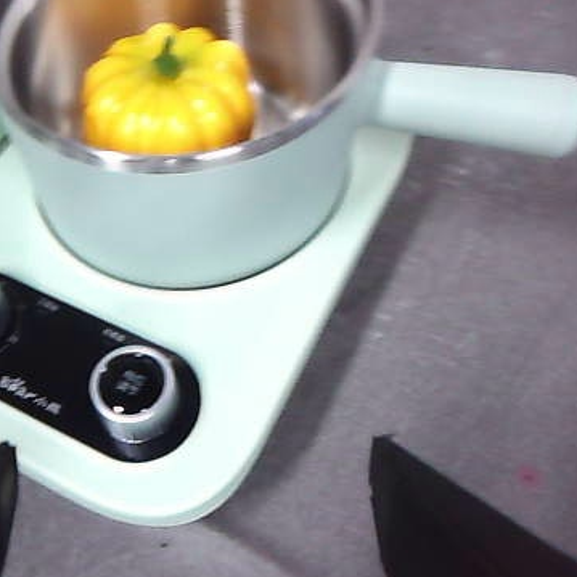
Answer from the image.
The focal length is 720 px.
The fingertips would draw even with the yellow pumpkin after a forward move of 0.219 m.
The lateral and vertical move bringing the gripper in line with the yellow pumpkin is 0.010 m left and 0.039 m up.
